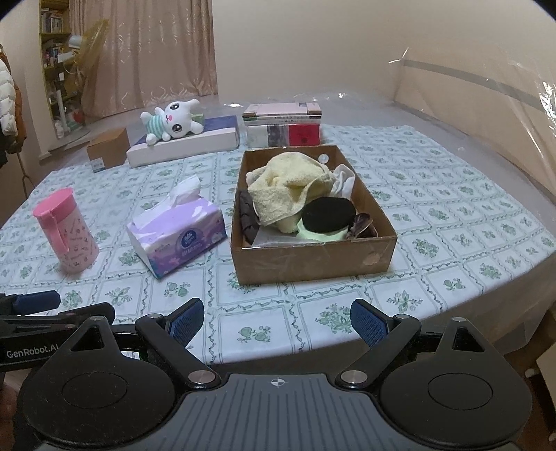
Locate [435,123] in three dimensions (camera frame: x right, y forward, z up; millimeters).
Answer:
(849, 1106, 629)

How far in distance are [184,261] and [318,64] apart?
1562 millimetres

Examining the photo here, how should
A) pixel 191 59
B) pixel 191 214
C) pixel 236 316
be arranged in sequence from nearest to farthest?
pixel 236 316 → pixel 191 214 → pixel 191 59

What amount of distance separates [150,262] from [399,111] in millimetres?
1534

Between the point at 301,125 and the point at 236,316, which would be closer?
the point at 236,316

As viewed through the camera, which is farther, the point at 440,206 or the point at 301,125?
the point at 301,125

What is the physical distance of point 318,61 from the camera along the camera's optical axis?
1345 mm

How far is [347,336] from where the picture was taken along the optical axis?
0.925 feet

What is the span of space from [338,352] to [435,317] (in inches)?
5.87

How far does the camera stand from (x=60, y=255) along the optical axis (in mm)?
349

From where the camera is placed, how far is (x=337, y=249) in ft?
1.046

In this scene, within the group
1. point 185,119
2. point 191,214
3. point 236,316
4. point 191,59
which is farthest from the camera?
point 191,59

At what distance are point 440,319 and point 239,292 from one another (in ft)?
0.942

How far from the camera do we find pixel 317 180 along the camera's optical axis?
1.304ft

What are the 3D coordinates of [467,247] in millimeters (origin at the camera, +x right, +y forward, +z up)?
(360, 395, -12)

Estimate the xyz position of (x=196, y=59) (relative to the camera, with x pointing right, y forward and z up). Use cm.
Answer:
(-68.3, 174.9, 154.7)

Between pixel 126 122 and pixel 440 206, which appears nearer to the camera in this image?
pixel 440 206

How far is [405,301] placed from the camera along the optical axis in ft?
1.037

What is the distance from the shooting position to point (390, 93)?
151.9cm

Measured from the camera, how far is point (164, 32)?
60.61 inches

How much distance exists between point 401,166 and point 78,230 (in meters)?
0.785

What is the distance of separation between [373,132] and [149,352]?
40.12 inches

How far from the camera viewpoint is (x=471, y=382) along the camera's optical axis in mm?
45
